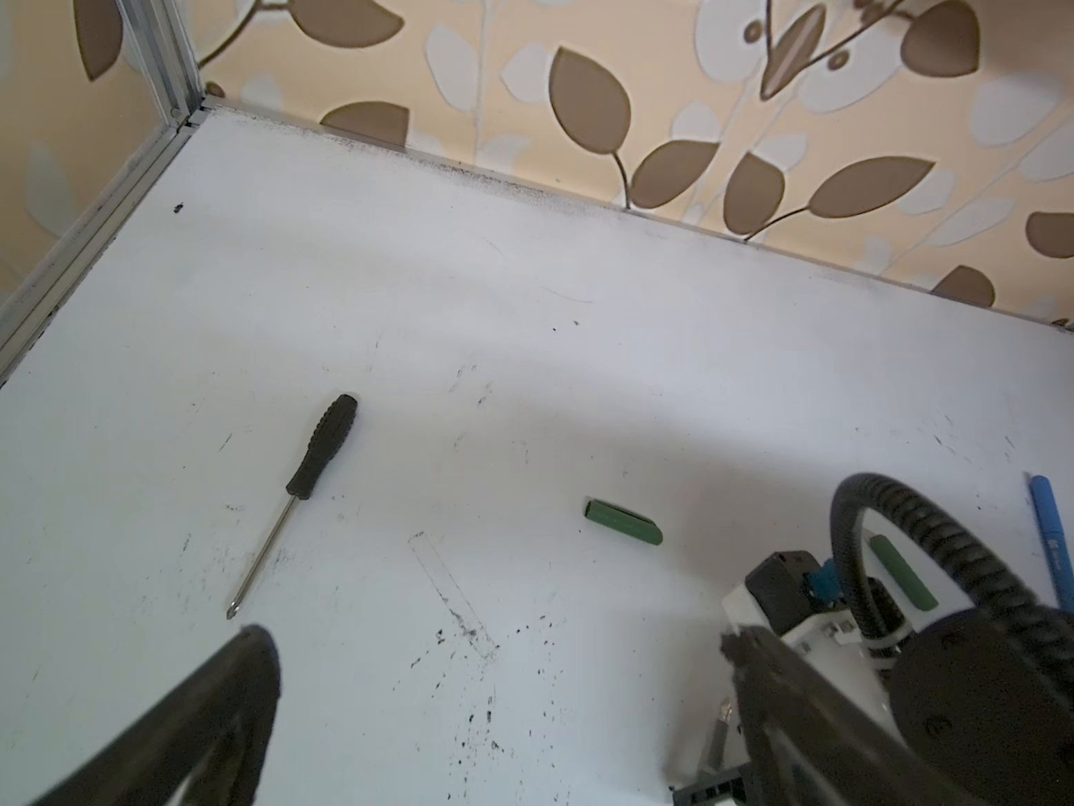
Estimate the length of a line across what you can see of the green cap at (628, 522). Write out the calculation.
Actual span ≈ 6.2 cm
Opposite edges: (585, 506), (663, 536)
Span in the image = √((663 − 585)² + (536 − 506)²) = 84 px
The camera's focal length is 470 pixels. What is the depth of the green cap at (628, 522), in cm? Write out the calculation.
Depth = focal length × actual span ÷ span in the image = 470 × 6.2 ÷ 84 = 34.7 cm
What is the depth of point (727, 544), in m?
0.361
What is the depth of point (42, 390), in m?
0.308
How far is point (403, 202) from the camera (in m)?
0.473
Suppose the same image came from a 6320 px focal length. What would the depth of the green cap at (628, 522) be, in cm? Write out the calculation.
Depth = focal length × actual span ÷ span in the image = 6320 × 6.2 ÷ 84 = 466.5 cm
